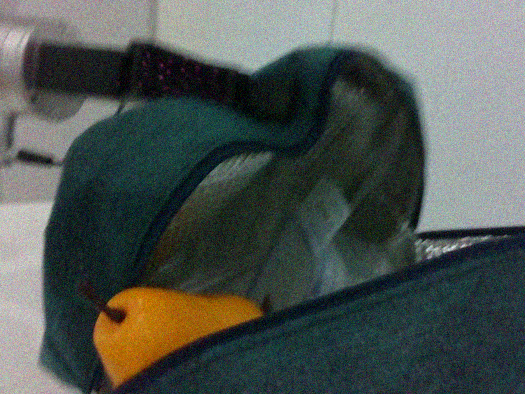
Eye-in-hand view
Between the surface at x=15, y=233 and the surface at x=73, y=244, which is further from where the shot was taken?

the surface at x=15, y=233

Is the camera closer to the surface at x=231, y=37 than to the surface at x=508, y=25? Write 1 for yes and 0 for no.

0

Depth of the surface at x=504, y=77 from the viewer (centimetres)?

41.2 cm

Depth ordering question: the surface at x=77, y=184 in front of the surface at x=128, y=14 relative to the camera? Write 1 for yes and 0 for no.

1

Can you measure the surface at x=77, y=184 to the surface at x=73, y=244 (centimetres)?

2.4 cm

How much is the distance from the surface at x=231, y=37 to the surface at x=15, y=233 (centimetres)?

48.4 cm

